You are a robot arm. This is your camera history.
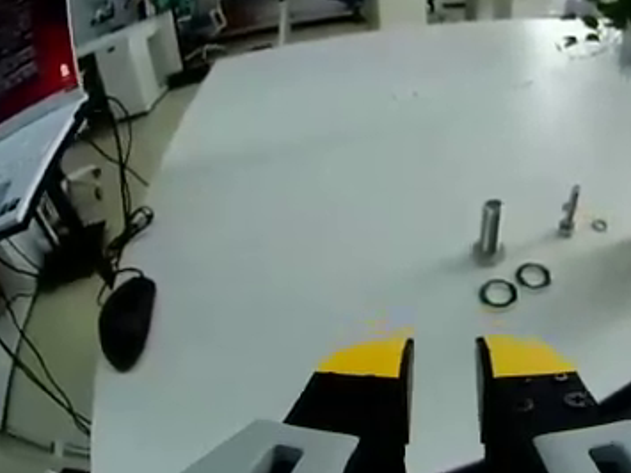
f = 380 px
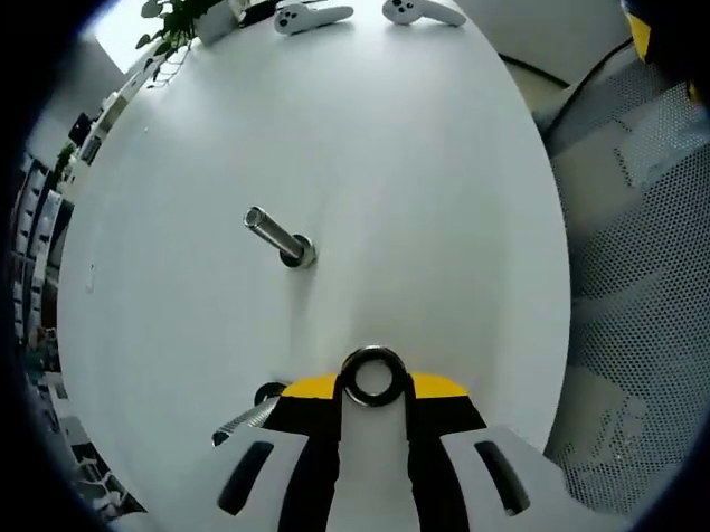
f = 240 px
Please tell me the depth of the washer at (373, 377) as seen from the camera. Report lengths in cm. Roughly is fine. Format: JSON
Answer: {"answer_cm": 12}
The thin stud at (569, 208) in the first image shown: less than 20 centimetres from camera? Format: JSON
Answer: {"answer": false}
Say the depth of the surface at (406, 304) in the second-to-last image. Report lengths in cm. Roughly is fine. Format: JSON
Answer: {"answer_cm": 33}
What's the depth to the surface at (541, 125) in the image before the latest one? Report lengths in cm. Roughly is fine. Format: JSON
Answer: {"answer_cm": 49}
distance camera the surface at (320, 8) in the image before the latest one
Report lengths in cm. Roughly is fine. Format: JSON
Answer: {"answer_cm": 478}
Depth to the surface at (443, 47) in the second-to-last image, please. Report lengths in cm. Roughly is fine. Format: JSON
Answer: {"answer_cm": 85}
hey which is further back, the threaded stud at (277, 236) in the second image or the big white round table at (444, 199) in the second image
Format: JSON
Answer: {"answer": "big white round table"}
